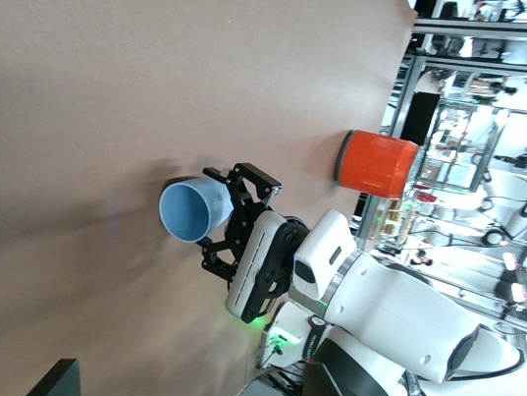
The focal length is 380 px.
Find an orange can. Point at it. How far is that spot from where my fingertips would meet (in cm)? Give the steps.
Where the fingertips would meet: pixel (192, 384), depth ≈ 16.4 cm
Orange can: pixel (375, 161), depth ≈ 111.9 cm
Forward = object depth - fingertip depth = 111.9 - 16.4 = 95.5 cm
Right of the fingertips ≈ 48.1 cm
Down from the fingertips ≈ -29.4 cm
Distance = √(forward² + right² + down²) = √(95.5² + 48.1² + (-29.4)²) = 110.9 cm
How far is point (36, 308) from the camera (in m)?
0.390
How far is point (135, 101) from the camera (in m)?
0.413
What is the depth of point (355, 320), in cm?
44.5
